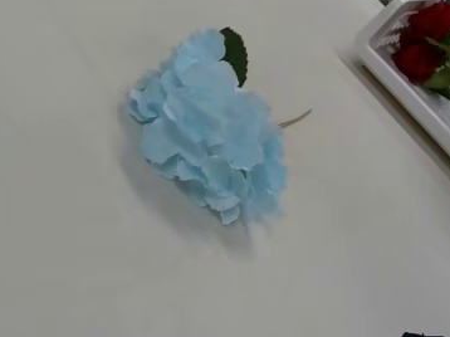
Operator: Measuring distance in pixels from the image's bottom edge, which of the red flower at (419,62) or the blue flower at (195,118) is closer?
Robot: The blue flower
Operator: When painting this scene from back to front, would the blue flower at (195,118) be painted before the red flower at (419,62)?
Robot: No
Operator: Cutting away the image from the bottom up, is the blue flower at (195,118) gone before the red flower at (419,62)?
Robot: Yes
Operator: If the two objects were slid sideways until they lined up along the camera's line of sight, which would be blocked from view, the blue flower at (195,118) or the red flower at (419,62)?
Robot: The red flower
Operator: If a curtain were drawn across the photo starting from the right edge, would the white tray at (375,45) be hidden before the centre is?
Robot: Yes
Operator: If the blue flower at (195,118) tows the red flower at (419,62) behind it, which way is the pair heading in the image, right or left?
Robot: Left
